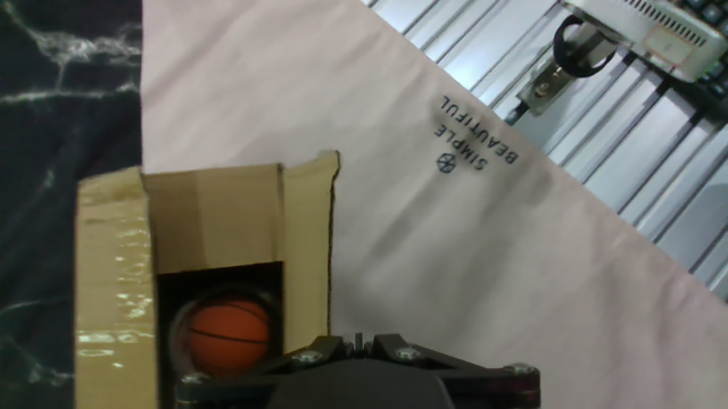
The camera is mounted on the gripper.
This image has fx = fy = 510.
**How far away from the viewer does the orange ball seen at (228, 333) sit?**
Its depth is about 358 mm.

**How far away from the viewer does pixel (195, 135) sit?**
Its depth is about 436 mm.

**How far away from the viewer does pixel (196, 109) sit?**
Its depth is about 439 mm.

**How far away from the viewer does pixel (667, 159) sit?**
Its depth is about 457 mm.

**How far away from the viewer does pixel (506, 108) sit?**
Its depth is about 455 mm.

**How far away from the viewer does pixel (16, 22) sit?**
Its depth is about 443 mm.

